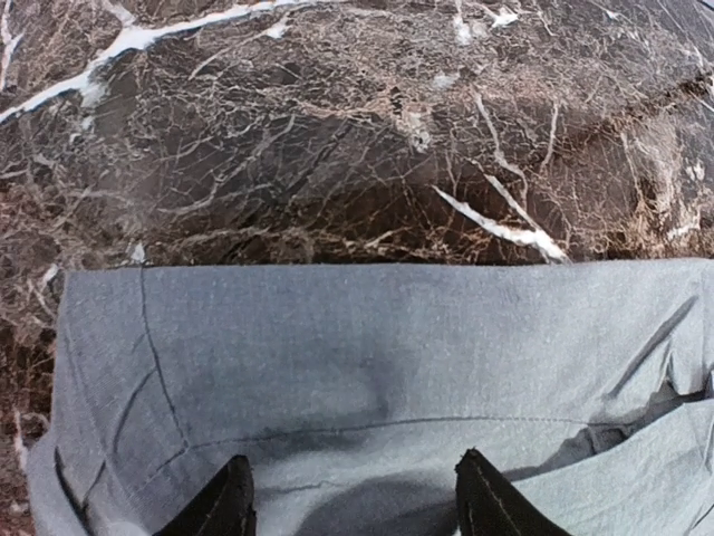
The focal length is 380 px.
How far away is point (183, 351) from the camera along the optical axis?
0.341 ft

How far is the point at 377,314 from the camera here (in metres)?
0.119

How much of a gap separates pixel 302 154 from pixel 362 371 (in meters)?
0.073

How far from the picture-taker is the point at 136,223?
113 mm

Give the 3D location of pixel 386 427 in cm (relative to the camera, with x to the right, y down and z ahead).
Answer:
(1.2, 5.0, 11.3)

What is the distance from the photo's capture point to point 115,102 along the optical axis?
0.113 meters

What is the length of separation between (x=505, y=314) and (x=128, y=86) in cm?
16.0

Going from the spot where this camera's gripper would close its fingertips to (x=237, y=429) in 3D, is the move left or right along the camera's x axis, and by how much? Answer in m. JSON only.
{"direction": "left", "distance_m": 0.035}

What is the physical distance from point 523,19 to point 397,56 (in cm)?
7.7

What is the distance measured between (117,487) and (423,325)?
108 millimetres

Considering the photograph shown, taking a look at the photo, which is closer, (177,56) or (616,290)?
(177,56)

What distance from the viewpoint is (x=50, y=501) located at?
0.258 feet

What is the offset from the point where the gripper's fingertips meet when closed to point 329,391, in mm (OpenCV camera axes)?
(-8, -17, 20)

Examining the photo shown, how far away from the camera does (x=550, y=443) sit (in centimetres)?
12.3

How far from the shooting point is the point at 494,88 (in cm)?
13.7

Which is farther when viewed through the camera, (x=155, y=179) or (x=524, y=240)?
(x=524, y=240)

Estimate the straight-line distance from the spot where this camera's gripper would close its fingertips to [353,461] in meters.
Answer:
0.020

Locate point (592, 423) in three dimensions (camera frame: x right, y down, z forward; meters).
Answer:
(0.102, 0.064, 0.127)

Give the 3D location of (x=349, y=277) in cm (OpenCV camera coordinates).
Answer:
(0.1, 0.2, 11.9)

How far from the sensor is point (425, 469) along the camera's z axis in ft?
0.378

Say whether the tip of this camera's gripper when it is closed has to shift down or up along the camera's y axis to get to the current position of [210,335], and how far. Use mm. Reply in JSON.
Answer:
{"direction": "up", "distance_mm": 35}

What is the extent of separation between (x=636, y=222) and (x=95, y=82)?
0.243m

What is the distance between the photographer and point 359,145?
0.127m

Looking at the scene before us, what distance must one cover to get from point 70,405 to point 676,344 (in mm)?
254

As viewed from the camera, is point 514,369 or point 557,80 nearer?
point 514,369
